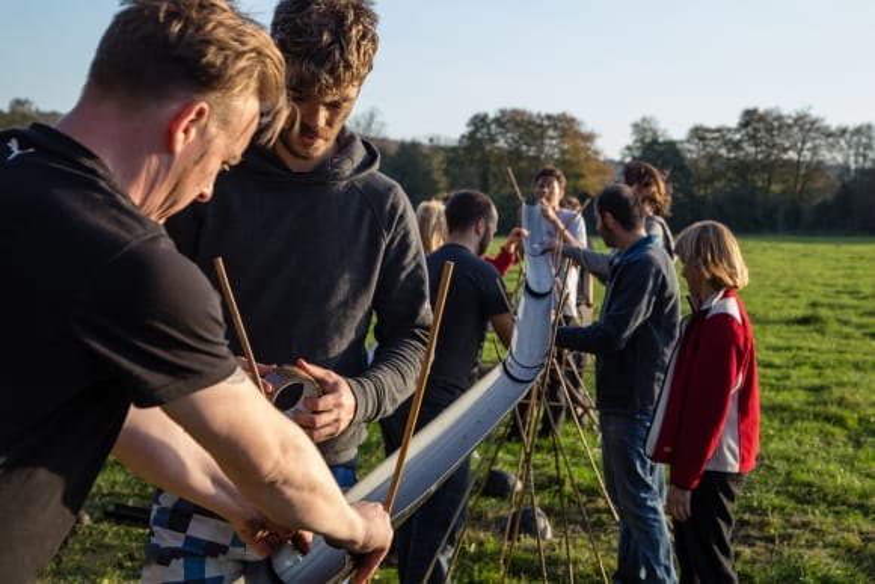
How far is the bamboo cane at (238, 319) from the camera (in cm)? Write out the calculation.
Opposite edges: (215, 258), (264, 393)
Actual size ~ 27.8 cm
Apparent size = sqrt((264 - 215)**2 + (393 - 258)**2) = 144 px
Focal length ~ 910 px
Depth = focal length * actual size / apparent size = 910 * 27.8 / 144 = 175.7 cm
